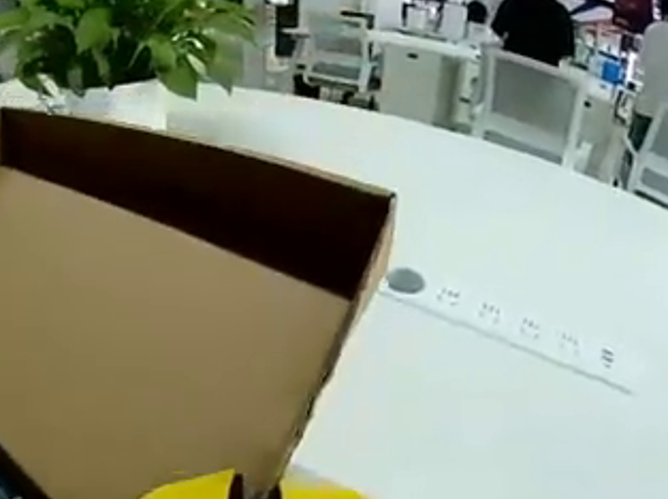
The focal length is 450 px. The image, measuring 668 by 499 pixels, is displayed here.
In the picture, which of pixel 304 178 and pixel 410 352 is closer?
pixel 304 178

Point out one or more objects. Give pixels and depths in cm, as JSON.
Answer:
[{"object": "flush socket strip", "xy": [511, 333], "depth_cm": 37.4}, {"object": "potted plant", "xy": [114, 20], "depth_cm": 46.7}]

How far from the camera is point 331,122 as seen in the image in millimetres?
858

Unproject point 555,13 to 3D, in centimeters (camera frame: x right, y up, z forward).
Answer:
(124.2, 125.5, 196.8)

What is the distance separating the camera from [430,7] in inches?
203.48

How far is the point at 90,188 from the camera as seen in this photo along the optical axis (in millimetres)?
236

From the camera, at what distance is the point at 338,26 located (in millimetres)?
3027

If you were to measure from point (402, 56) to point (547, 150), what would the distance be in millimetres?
1456

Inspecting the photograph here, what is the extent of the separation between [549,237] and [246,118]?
585 millimetres

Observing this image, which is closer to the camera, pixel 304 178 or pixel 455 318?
pixel 304 178

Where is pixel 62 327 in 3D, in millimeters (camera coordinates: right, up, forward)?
(-121, -35, 174)

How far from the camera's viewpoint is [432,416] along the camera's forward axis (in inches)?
11.37

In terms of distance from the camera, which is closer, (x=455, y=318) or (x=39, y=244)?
(x=39, y=244)

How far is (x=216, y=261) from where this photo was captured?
0.199 meters

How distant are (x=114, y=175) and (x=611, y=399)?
1.337ft

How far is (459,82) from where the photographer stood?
3.223m

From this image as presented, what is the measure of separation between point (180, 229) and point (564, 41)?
8.276ft

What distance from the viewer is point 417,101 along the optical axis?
2.952 metres
